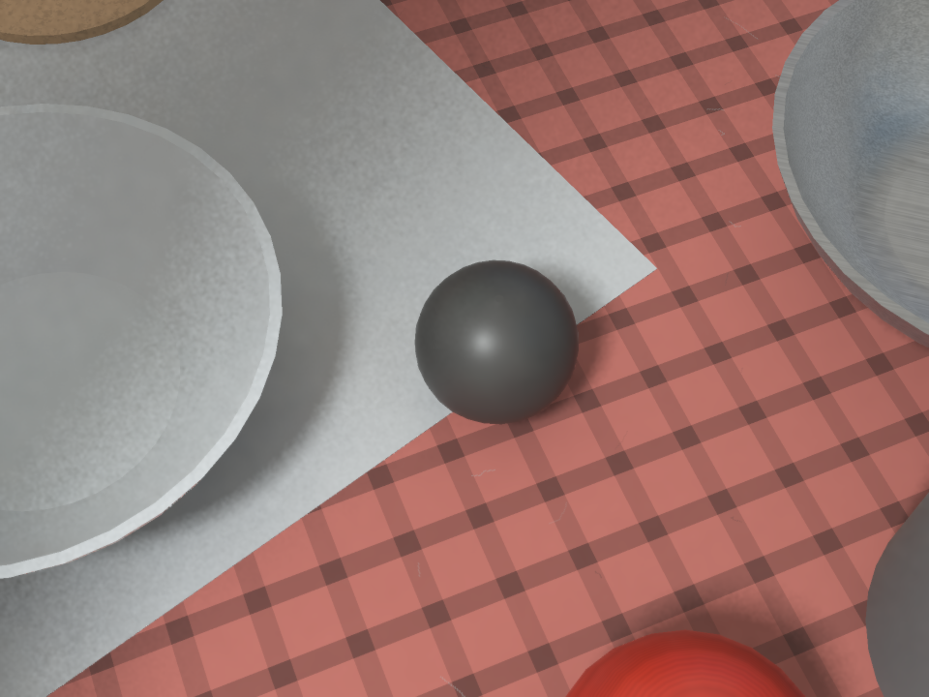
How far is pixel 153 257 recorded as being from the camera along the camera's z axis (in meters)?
0.36

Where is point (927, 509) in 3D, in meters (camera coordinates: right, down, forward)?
(0.105, 0.036, 0.289)

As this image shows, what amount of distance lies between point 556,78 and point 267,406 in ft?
0.47

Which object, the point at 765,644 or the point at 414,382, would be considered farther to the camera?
the point at 414,382

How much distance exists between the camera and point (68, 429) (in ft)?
1.11

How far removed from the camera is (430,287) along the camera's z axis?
1.207ft

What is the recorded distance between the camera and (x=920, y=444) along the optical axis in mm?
345

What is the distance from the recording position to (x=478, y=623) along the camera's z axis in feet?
1.04

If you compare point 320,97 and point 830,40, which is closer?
point 830,40

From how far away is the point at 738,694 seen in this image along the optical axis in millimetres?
256

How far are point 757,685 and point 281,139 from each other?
0.727 ft

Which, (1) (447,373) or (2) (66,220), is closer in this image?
(1) (447,373)

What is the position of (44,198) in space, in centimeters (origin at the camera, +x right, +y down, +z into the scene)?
(-11.8, -4.2, 36.0)

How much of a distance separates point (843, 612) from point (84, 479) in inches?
7.75

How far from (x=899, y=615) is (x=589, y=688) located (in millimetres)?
79

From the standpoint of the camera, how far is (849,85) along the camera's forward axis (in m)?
0.38

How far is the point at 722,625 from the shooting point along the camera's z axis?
1.046ft
